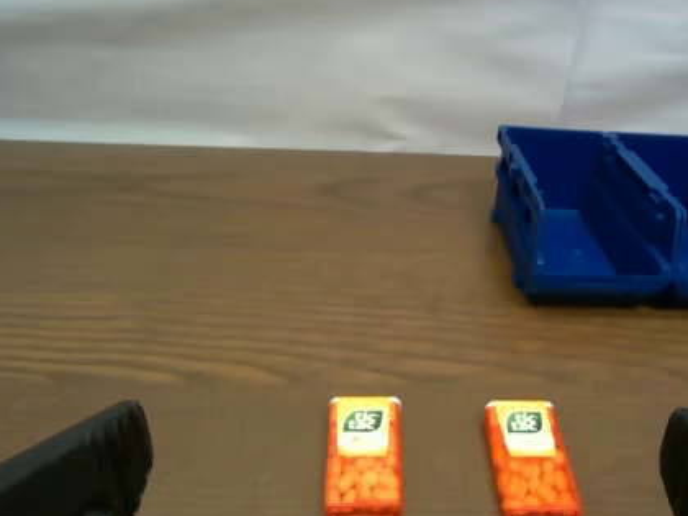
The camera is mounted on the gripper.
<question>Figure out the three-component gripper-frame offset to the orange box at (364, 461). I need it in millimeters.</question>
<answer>23 to the left, 142 down and 117 forward</answer>
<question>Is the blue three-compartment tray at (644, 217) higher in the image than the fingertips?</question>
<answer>yes</answer>
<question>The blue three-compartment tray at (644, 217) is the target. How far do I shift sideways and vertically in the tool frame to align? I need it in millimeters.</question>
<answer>165 to the right and 83 down</answer>
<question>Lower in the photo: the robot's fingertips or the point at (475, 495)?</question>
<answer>the point at (475, 495)</answer>
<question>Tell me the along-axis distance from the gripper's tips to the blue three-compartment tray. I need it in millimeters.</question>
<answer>299</answer>
